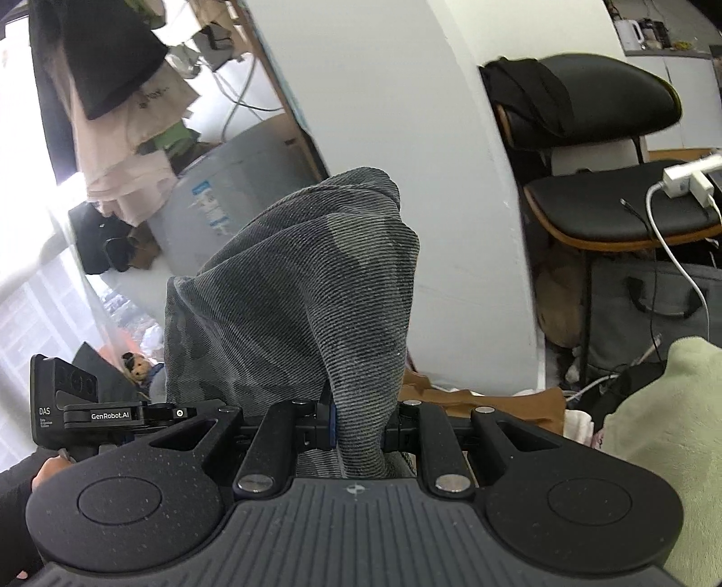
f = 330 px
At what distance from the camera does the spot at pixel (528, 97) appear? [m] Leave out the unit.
0.631
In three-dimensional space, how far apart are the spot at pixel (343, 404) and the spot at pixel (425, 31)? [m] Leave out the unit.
0.426
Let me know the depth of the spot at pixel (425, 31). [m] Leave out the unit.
0.305
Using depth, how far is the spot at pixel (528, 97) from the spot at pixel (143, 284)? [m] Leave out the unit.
1.285
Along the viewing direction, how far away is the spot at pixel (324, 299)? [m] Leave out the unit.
0.101
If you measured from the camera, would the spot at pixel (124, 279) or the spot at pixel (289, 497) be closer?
spot at pixel (289, 497)
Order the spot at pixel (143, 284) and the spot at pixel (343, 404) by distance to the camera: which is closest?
spot at pixel (343, 404)
